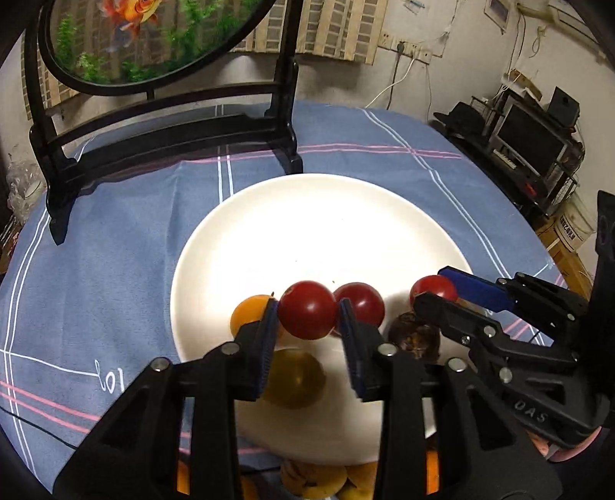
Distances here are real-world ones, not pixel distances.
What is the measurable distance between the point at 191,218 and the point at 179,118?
0.283 m

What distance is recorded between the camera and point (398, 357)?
0.073 metres

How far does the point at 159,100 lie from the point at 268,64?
28.33 inches

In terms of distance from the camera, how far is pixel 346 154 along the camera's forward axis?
32.8 cm

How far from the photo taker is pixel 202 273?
0.167 metres

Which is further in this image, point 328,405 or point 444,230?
point 444,230

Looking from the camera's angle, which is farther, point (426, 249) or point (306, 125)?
point (306, 125)

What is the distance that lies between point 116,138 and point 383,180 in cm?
47.1

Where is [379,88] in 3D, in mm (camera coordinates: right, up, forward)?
(334, 738, 868)

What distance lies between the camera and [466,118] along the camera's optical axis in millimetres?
828

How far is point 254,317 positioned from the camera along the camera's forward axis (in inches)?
5.43

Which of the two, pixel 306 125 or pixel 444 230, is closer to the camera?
pixel 444 230

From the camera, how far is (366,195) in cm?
24.4

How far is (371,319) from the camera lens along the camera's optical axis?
0.473ft

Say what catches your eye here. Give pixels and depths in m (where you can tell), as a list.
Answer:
- white plate (327, 231): 0.229 m
- red fruit (363, 300): 0.148 m
- monitor (531, 142)
- black stand (173, 127): 0.235 m
- red tomato (307, 316): 0.110 m

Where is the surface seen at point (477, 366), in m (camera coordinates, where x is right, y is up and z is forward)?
(0.079, -0.055, 0.079)

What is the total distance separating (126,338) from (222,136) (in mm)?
260

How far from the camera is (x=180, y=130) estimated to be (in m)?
0.242
